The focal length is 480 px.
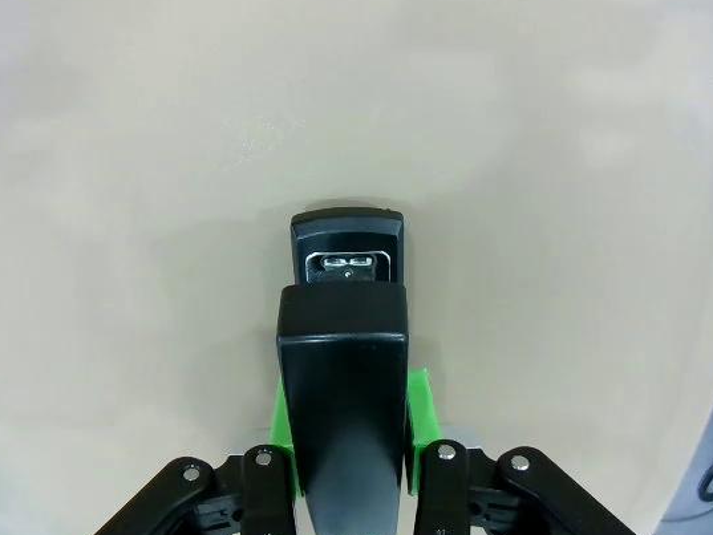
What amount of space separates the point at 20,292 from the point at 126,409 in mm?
66

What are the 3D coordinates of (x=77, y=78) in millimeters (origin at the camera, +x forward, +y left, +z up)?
(132, 91, 62)

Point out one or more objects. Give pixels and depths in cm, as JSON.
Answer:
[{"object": "black stapler", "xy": [345, 256], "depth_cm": 14.0}]

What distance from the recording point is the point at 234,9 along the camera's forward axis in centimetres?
12.4

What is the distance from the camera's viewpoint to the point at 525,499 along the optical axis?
0.090 m

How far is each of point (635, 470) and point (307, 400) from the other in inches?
7.07

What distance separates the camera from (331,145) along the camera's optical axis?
5.49 inches

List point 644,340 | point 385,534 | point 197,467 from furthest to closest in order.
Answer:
point 644,340, point 385,534, point 197,467

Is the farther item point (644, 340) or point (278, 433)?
point (644, 340)

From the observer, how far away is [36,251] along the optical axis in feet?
0.512

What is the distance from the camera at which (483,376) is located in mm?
168

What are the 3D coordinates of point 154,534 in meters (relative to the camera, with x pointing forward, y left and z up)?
(0.080, 0.040, -0.053)

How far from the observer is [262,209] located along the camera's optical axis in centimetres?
14.8

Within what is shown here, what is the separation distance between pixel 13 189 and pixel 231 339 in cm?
10.2

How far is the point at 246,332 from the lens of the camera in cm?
16.5

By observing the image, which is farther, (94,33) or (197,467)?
(94,33)

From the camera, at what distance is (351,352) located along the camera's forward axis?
0.093 meters

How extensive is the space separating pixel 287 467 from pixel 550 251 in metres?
0.104
